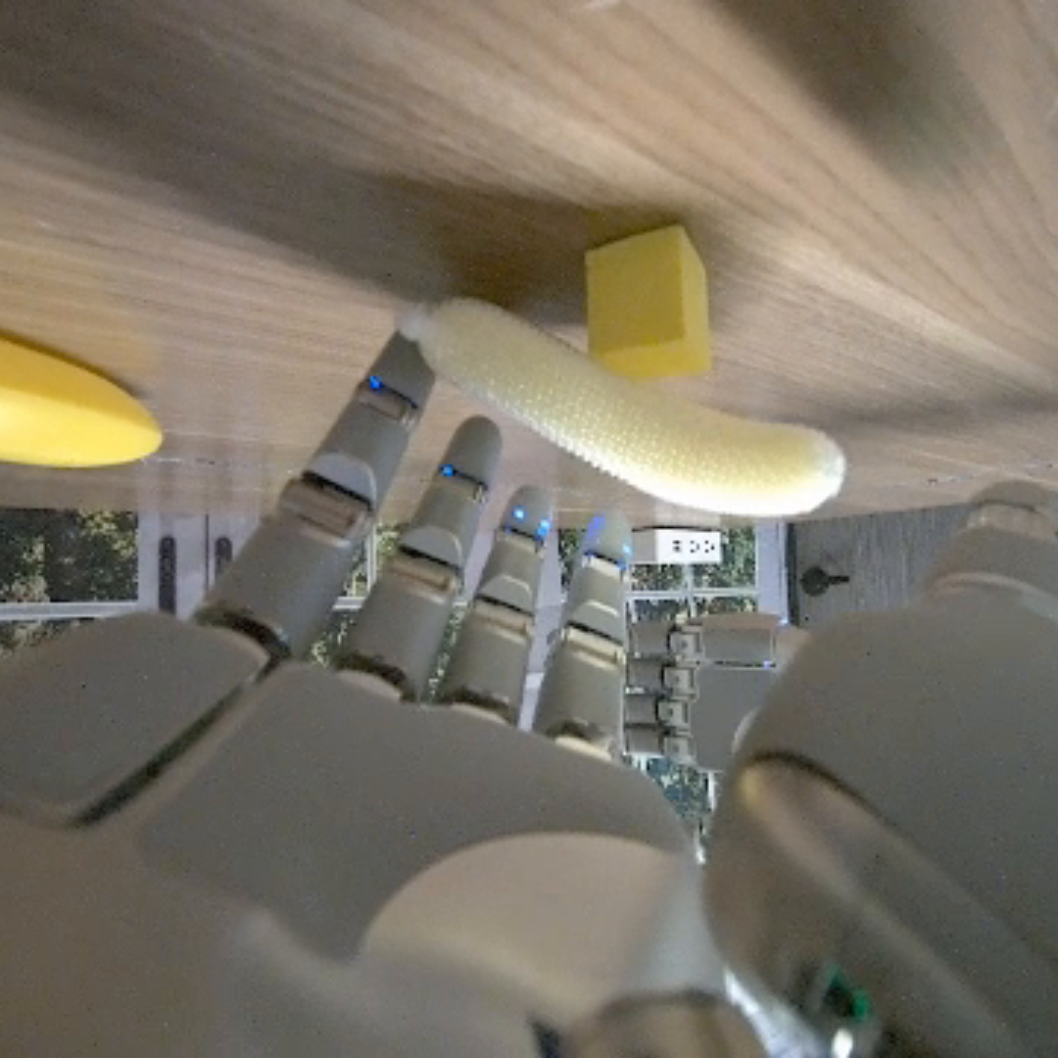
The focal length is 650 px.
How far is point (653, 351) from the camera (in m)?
0.15
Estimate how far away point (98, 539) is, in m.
0.59
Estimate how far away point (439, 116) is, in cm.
11.9
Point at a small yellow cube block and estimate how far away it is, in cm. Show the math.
Position in the image: (650, 301)
Endpoints: (586, 301), (709, 301)
Apparent size = 709 - 586 = 123 px
Actual size ≈ 2.9 cm
Distance = focal length * actual size / apparent size = 650 * 2.9 / 123 = 15.3 cm
